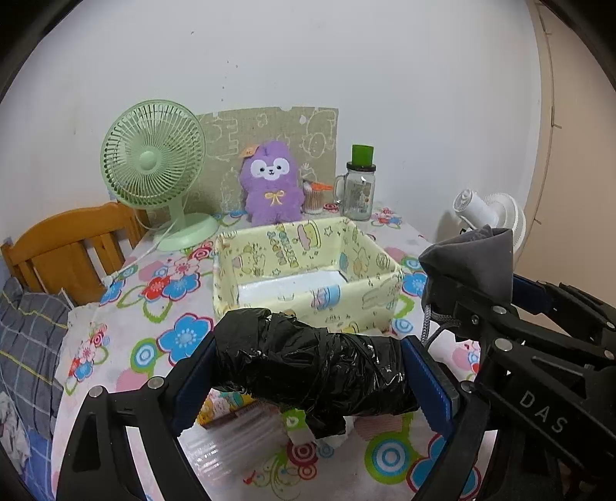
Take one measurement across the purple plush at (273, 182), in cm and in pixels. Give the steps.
Physical size ≈ 12.7 cm
Endpoints: (244, 188), (297, 178)
Apparent size = √((297 − 244)² + (188 − 178)²) = 54 px
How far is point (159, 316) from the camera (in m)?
0.306
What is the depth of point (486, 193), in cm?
77.9
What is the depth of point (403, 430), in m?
0.185
